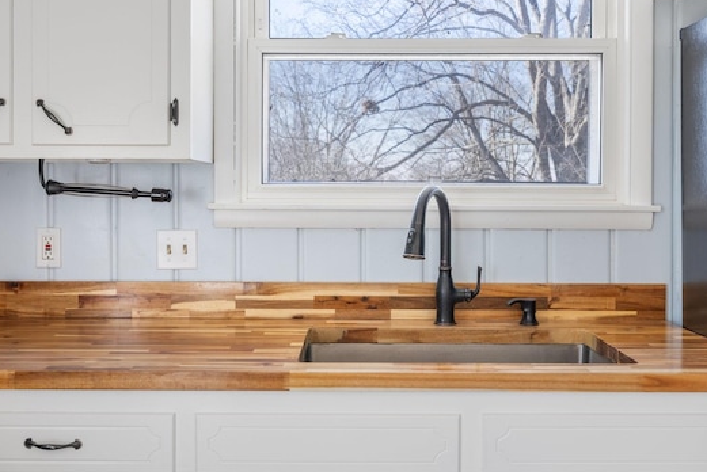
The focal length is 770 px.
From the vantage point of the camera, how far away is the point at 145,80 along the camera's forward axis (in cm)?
180

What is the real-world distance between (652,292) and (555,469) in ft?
2.59

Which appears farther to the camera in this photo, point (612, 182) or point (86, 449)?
point (612, 182)

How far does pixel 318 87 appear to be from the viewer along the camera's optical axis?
2190 mm

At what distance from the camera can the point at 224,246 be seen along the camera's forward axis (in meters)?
2.14

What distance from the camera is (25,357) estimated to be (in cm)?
162

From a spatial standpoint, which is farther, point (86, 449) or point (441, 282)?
point (441, 282)

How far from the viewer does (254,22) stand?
2.16 metres

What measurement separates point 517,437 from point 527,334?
0.53 m

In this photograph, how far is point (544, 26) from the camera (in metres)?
2.17

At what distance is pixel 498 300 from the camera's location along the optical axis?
212 cm

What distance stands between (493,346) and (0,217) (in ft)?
4.56

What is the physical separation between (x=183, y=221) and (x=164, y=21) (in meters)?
0.58

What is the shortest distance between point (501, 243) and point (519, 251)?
2.1 inches

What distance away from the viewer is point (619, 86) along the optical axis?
2.12m

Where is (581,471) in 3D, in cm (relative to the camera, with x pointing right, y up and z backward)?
(45, -46, -151)

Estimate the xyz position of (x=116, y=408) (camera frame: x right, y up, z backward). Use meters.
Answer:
(-0.47, -0.34, -1.52)

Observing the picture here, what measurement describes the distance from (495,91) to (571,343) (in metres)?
0.73

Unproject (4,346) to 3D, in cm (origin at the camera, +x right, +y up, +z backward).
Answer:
(-78, -25, -173)

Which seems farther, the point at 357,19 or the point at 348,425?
the point at 357,19

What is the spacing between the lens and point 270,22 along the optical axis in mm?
2182
